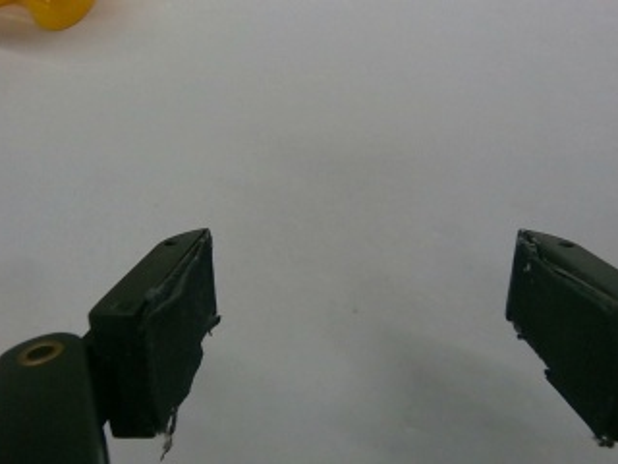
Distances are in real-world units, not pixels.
how far point (114,109) from point (537,306)
19.9 centimeters

Depth to point (537,306), please.
8.4 centimeters

Depth of point (259,91) from the viewer?
20.4 centimeters

Is point (487,370) more remote from the camera than point (170,159)?
No

